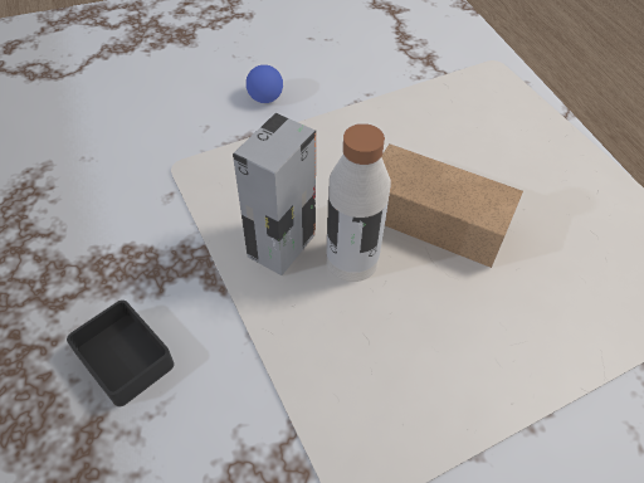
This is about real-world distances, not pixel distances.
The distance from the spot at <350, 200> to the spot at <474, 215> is 13 cm.
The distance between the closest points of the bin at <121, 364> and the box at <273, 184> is 11 cm.
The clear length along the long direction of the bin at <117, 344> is 7 cm.
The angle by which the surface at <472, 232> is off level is 89°.
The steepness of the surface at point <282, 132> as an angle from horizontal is 0°.
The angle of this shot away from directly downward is 38°.
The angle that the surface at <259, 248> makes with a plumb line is 0°.
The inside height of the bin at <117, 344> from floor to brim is 2 cm.
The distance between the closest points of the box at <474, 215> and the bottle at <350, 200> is 3 cm.
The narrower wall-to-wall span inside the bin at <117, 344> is 5 cm.
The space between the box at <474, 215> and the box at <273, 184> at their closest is 5 cm.
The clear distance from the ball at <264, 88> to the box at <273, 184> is 16 cm.
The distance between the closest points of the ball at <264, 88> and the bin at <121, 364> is 29 cm.
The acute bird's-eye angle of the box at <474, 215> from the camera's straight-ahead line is 64°.
